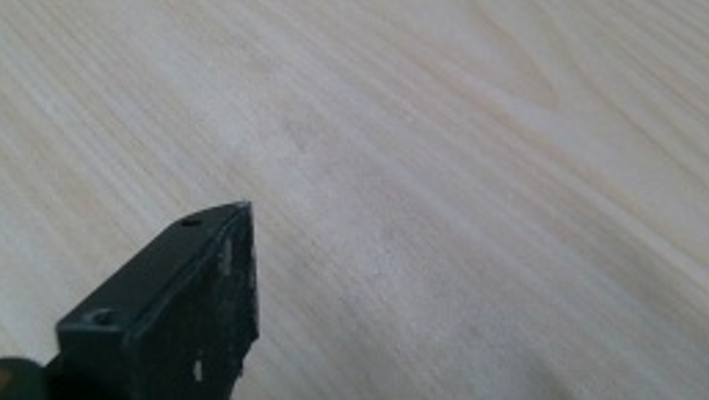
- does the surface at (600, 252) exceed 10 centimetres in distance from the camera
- yes
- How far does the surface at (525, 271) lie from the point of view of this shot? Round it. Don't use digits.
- thirteen centimetres
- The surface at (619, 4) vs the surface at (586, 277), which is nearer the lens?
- the surface at (586, 277)
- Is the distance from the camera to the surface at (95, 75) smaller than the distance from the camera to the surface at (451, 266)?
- no
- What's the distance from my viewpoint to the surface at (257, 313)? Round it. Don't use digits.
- twelve centimetres
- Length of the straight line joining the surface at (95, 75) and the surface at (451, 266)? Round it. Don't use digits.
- ten centimetres
